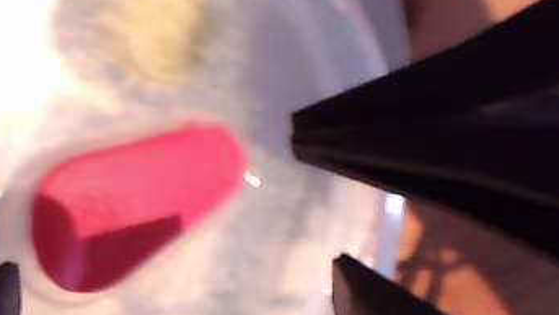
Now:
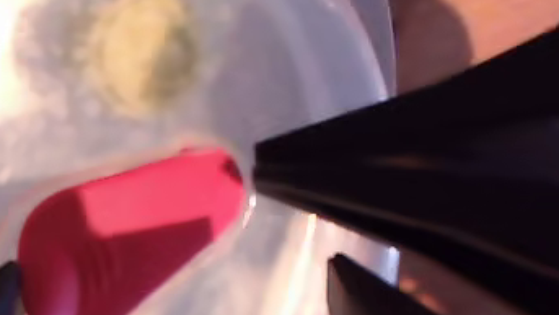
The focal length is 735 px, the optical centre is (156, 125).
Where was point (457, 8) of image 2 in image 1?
out of view
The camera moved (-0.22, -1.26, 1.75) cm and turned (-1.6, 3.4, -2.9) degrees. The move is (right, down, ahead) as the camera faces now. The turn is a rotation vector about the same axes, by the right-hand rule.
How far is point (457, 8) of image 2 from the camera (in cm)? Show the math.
Match in image 1: out of view, so can't triangulate
Depth ≈ 27.2 cm
